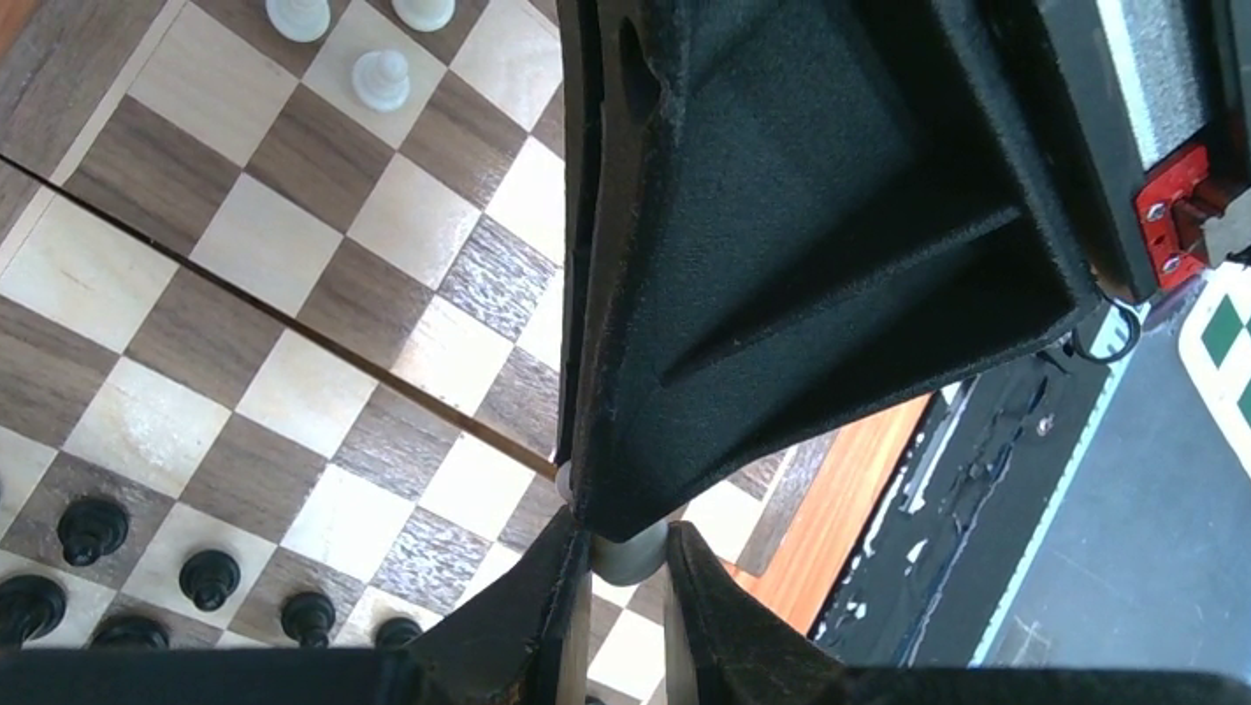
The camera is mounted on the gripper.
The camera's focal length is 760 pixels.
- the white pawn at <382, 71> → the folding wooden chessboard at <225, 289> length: 8 cm
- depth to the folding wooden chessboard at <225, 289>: 21 cm
